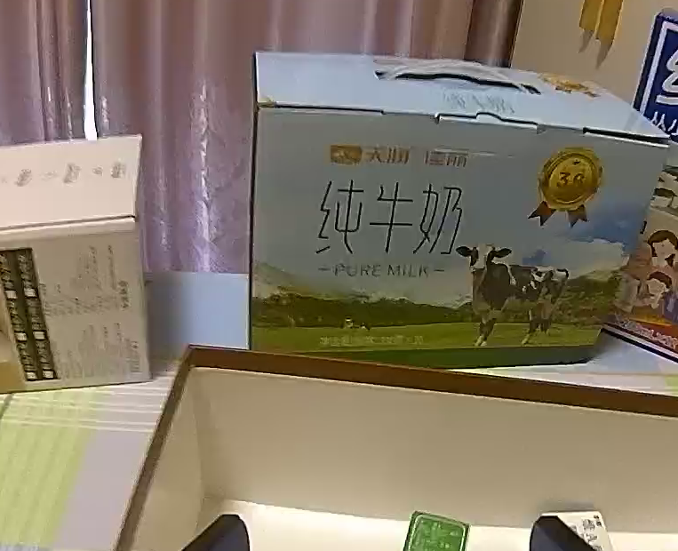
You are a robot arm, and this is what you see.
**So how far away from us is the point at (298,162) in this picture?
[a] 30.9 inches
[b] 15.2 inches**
[b]

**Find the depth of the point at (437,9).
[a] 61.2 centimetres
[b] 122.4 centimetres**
[b]

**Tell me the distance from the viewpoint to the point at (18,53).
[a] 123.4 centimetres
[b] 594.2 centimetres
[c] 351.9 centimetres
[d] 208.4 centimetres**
[a]

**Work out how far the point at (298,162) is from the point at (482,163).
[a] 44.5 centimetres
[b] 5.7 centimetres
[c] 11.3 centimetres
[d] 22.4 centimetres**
[c]

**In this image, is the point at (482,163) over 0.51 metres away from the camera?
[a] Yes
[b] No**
[b]

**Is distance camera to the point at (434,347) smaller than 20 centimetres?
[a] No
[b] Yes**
[a]

